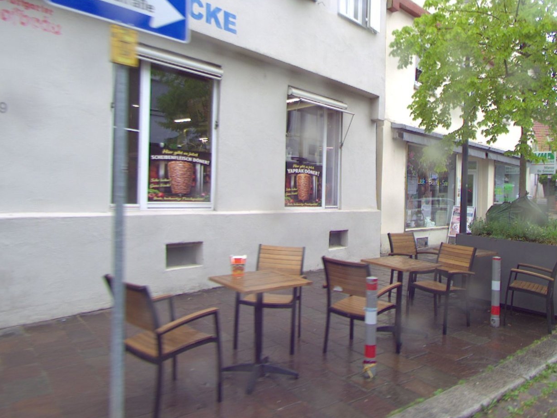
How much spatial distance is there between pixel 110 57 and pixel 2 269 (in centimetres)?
320

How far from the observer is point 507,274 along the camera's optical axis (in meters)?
5.48

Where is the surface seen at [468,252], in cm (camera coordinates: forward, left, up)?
(496, -220, -48)

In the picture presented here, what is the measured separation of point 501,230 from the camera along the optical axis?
587 centimetres

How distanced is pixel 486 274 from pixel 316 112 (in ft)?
15.9

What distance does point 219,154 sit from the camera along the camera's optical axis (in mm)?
6678

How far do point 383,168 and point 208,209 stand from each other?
5.22 metres

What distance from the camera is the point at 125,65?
2581 mm

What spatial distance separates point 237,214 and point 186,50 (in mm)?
4178

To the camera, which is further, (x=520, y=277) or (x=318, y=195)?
(x=318, y=195)

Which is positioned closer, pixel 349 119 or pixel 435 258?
pixel 435 258

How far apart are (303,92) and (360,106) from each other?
1.89 m

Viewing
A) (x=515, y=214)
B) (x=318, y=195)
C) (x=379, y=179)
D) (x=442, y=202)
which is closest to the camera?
(x=515, y=214)

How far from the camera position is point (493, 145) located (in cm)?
1407

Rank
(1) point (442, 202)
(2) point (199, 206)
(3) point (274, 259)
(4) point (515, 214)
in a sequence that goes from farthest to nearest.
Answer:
(1) point (442, 202) → (2) point (199, 206) → (4) point (515, 214) → (3) point (274, 259)

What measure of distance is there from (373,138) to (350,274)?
3.03 m

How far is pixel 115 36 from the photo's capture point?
2529 mm

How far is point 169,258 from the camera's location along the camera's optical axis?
6.23 m

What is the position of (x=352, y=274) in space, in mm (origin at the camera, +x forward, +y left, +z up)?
(8906, -1511, -1266)

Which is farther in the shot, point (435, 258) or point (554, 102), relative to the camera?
point (554, 102)

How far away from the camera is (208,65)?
2.81 meters

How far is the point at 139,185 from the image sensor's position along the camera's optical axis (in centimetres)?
593

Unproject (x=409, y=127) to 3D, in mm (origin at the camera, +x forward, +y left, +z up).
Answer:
(10665, -3229, 1928)
